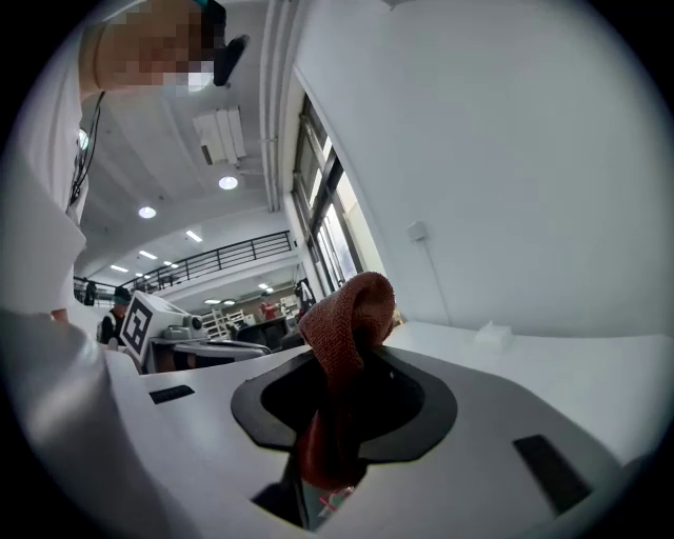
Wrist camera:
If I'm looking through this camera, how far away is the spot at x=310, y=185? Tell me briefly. The depth is 3.36 m.
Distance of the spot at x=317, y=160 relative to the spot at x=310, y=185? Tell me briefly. roughly 1.07 m
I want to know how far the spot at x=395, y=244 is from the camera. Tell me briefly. Depth: 0.93 m.
